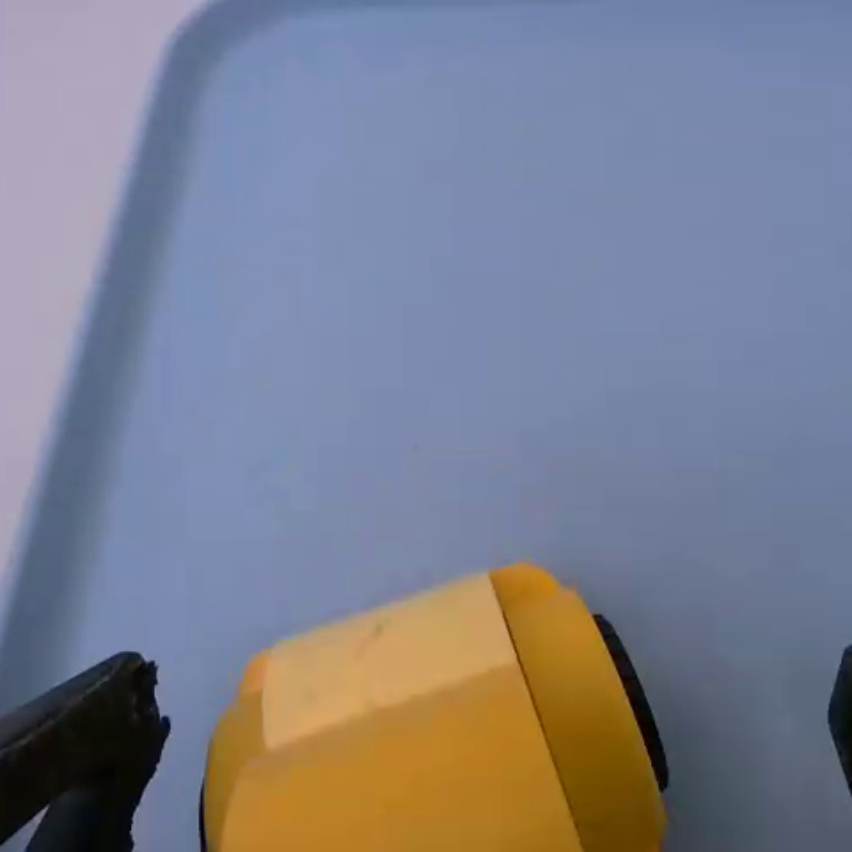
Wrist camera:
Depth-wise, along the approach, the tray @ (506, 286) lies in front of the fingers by 8.4 cm.
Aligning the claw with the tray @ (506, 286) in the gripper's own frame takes 0.3 cm to the right and 3.4 cm up.
